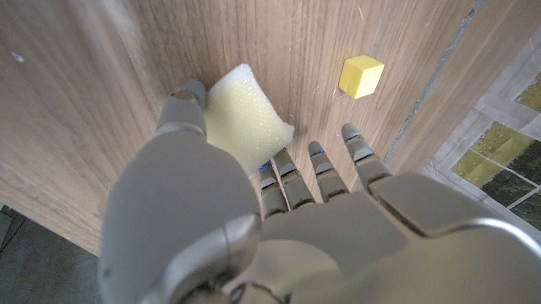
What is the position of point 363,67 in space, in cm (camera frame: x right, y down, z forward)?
(8.7, -7.3, 16.9)

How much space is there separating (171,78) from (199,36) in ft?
0.100

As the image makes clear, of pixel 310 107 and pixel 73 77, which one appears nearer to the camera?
pixel 73 77

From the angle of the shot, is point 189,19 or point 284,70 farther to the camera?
point 284,70

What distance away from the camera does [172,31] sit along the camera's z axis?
0.110m

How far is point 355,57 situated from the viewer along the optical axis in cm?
18.4

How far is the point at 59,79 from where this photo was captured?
10.1 centimetres

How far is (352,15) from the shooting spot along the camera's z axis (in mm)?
155

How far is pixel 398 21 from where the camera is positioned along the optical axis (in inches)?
7.15

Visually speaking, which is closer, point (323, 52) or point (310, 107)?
point (323, 52)

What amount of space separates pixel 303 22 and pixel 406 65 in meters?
0.170

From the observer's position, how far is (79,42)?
0.095m

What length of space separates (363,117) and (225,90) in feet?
0.689

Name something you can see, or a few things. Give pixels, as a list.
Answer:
- sponge (245, 122)

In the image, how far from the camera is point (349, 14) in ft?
0.504

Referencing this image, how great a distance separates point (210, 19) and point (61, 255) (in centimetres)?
138.6

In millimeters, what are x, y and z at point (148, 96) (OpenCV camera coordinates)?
(-78, -37, 125)

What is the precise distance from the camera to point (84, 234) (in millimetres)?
170
